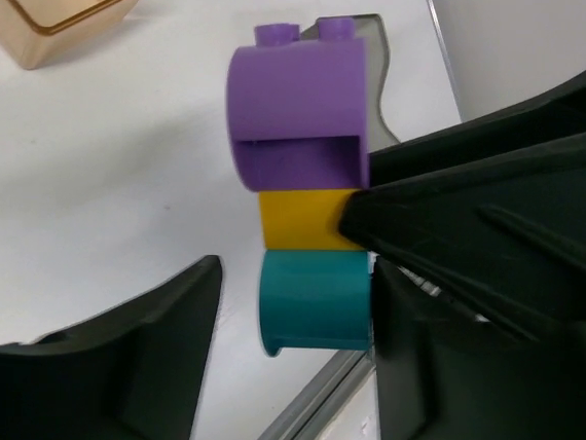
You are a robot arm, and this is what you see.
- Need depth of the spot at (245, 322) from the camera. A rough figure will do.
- 32 cm
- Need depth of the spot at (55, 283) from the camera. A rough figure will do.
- 23 cm
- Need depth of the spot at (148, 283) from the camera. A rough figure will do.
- 27 cm
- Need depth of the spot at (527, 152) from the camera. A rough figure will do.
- 9 cm
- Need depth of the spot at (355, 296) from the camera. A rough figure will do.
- 12 cm
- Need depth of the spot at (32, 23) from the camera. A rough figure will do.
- 18 cm
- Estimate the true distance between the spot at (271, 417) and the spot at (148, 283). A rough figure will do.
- 16 cm
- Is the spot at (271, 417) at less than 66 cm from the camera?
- Yes
